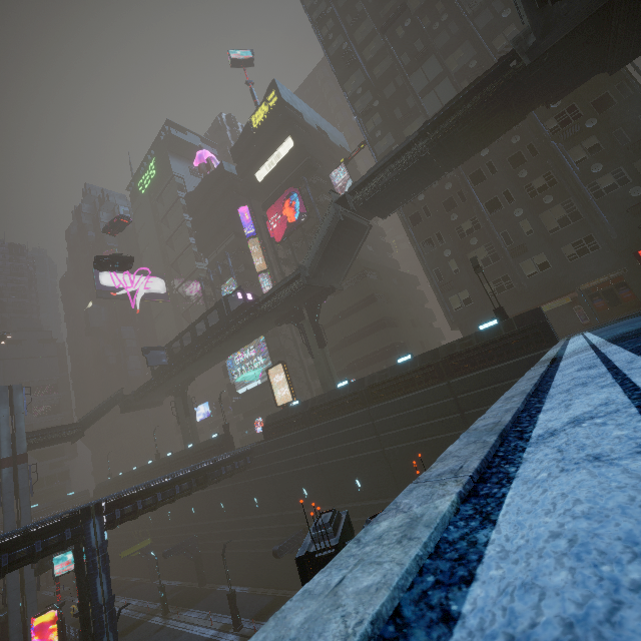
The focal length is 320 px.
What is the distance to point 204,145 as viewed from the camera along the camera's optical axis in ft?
258

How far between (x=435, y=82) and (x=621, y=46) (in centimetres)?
1527

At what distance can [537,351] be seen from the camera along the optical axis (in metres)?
16.7

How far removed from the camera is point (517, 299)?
26.7 meters

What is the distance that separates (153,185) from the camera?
3022 inches

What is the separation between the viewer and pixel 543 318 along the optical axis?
16859mm

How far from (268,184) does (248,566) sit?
45817 millimetres

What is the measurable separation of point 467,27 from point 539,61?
55.2 feet

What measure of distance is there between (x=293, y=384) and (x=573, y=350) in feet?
124

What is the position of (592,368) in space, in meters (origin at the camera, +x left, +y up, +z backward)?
(-2.65, -0.46, -3.12)

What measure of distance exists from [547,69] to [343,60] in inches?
1001

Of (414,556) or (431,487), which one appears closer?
(414,556)

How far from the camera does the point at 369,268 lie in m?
37.2

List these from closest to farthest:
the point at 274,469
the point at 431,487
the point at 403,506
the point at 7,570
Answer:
the point at 403,506
the point at 431,487
the point at 7,570
the point at 274,469

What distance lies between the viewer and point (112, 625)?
18672 millimetres

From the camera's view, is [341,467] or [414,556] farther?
[341,467]

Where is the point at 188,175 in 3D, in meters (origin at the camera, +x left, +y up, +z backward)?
(30.56, 33.58, -74.38)

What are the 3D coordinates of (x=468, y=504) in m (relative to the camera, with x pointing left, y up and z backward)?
(-0.51, -0.64, -1.11)

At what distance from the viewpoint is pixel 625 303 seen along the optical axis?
22.8 meters

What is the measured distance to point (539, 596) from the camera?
60 centimetres

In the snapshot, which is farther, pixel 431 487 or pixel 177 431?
pixel 177 431

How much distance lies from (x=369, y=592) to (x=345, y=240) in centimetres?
2791

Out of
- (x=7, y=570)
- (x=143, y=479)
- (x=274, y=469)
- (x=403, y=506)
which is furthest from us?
(x=143, y=479)
